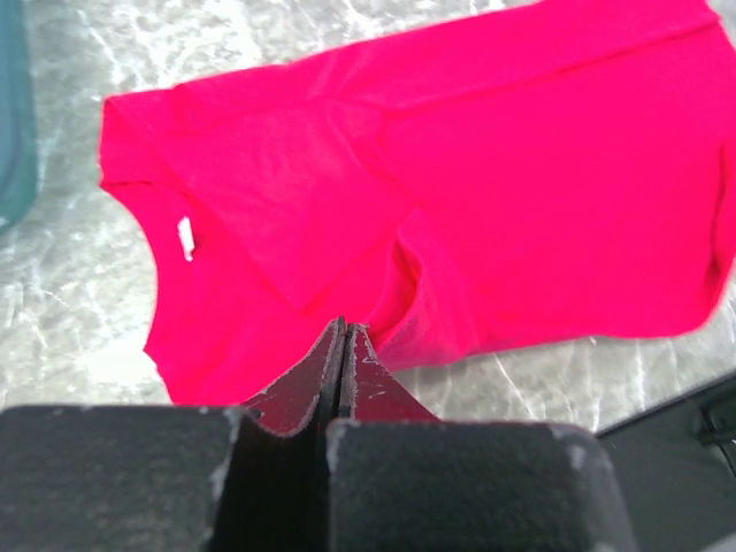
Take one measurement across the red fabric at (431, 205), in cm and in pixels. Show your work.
Physical size ≈ 32.0 cm
Opposite edges: (405, 33), (456, 359)
Size in pixels = √((456 - 405)² + (359 - 33)²) = 330 px
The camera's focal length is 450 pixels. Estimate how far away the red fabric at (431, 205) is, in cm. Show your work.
Distance from the camera = focal length · physical size / size in pixels = 450 · 32.0 / 330 = 43.6 cm
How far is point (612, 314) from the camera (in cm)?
41.4
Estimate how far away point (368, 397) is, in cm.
8.6
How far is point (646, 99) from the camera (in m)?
0.47
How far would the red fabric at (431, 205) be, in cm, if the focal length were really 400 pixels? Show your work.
Distance from the camera = focal length · physical size / size in pixels = 400 · 32.0 / 330 = 38.8 cm
